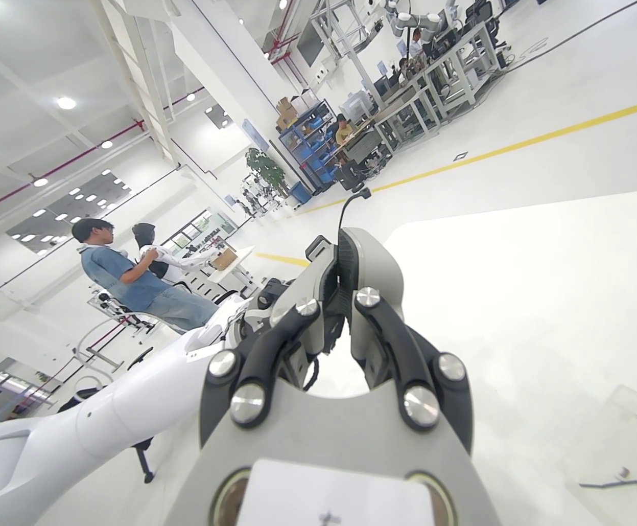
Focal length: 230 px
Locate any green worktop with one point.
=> not in frame
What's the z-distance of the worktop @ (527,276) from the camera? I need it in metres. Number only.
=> 0.33
